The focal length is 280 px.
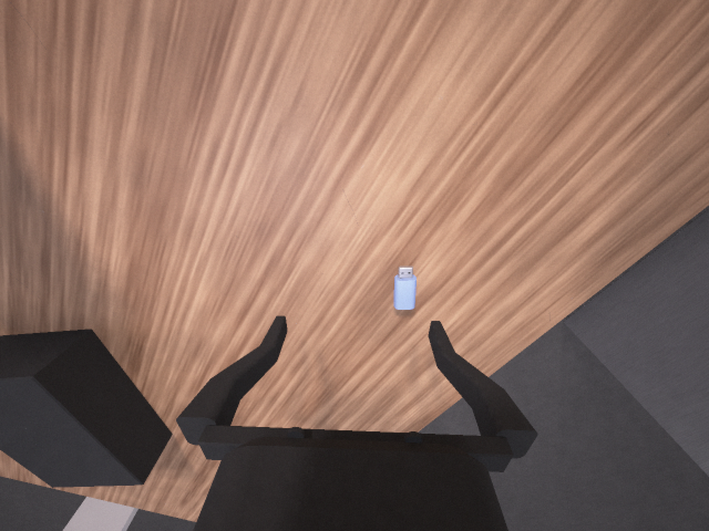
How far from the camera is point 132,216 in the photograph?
0.150 m

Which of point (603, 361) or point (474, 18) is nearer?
point (474, 18)

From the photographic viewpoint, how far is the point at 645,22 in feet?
0.346

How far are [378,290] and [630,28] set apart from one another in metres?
0.154

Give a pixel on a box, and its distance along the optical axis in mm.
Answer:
(74, 412), 176 mm

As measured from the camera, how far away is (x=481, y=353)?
19.5 cm

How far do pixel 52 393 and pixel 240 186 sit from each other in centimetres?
17.1

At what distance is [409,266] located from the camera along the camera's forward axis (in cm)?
15.7

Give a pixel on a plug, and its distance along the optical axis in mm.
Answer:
[404, 289], 160 mm

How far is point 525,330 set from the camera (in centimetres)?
18.3

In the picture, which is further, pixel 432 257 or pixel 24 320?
pixel 24 320

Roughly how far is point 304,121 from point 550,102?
107mm

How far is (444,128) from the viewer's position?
12.5cm

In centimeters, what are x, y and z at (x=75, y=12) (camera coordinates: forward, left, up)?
(10.8, 10.9, 9.9)

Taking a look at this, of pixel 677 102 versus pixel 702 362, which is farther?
pixel 702 362

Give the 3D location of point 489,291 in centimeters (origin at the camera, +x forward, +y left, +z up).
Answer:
(16.8, -8.2, -1.6)

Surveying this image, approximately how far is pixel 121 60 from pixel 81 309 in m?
0.157

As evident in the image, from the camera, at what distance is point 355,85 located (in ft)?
0.386

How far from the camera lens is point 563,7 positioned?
0.341 ft
